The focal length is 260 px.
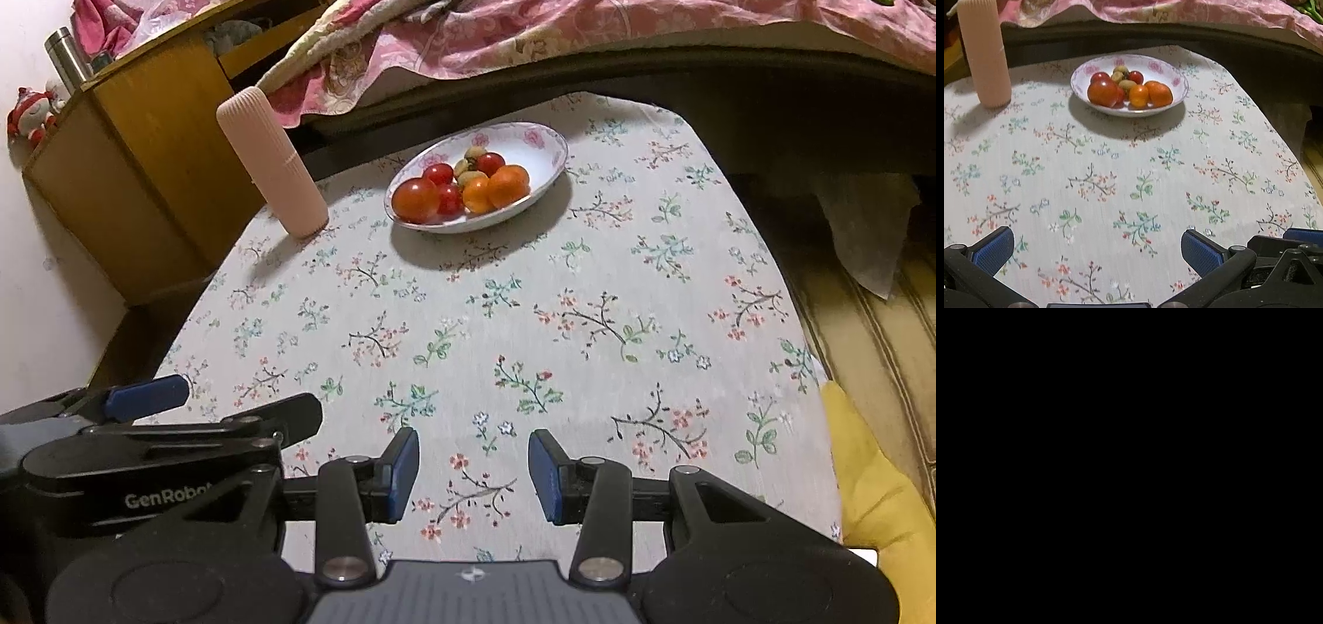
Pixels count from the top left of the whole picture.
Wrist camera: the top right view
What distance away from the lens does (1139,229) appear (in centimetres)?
24.8

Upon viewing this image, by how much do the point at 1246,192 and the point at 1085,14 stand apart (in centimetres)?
38.6

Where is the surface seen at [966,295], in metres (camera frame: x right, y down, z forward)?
(-0.046, 0.040, 0.054)

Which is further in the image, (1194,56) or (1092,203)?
(1194,56)

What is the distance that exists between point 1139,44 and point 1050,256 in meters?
0.404

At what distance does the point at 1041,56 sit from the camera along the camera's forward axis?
439 mm

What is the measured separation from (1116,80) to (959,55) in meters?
0.874

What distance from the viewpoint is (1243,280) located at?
0.076m

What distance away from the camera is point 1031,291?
0.625ft

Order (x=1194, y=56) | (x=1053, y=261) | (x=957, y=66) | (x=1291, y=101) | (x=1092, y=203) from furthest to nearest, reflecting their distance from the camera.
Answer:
(x=957, y=66)
(x=1291, y=101)
(x=1194, y=56)
(x=1092, y=203)
(x=1053, y=261)

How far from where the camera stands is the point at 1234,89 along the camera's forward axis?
45.3 cm

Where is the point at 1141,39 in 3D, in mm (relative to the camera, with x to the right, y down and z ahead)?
(20, -217, 464)

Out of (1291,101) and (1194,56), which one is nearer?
(1194,56)

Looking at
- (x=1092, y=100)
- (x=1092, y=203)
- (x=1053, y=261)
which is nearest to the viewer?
(x=1053, y=261)

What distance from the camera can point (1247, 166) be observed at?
31.9 cm

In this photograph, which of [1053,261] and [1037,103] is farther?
[1037,103]

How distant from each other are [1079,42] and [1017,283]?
0.406m

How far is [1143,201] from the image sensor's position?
272 mm

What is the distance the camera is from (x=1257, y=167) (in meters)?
0.318

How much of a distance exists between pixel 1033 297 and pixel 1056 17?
437 millimetres

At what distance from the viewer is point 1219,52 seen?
519 mm

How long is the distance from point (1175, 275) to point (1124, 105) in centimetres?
25.0

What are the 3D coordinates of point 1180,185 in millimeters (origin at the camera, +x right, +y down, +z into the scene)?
(54, 35, 292)
